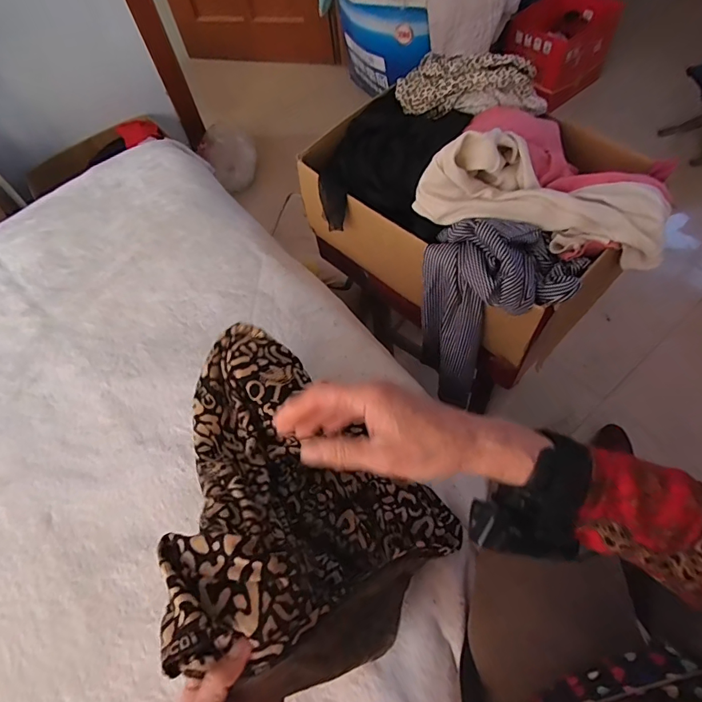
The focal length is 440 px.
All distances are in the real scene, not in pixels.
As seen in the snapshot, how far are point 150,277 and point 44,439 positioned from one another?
28.2 cm

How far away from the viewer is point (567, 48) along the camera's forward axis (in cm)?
155.9

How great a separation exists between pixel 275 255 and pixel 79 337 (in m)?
0.33

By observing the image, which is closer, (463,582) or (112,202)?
(463,582)

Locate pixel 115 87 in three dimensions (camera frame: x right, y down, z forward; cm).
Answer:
(-76.6, -85.9, 144.4)

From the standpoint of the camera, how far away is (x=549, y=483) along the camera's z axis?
0.28 metres

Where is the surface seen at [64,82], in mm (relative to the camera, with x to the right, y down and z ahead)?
(-876, -822, 1354)

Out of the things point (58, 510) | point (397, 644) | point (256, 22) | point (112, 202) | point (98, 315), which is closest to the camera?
point (397, 644)

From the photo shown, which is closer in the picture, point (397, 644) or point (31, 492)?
point (397, 644)

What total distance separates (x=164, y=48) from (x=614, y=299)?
160.6 cm

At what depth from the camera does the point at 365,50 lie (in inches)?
62.08

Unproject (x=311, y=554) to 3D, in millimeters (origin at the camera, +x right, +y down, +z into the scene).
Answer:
(-42, 216, 469)

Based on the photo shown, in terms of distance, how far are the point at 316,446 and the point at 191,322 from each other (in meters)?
0.44

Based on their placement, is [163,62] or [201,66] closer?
[163,62]

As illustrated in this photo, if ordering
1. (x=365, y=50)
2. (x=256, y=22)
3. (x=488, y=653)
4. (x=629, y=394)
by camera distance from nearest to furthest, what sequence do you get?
(x=488, y=653), (x=629, y=394), (x=365, y=50), (x=256, y=22)

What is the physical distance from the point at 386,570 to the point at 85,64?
5.480 feet

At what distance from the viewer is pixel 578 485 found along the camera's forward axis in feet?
0.91

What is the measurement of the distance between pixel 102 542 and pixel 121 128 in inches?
57.26

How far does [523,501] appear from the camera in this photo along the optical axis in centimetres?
30.0

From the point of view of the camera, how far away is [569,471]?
0.915 ft

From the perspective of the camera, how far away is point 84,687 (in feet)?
1.50

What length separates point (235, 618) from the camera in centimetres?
31.4

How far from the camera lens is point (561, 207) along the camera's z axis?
54.6 cm
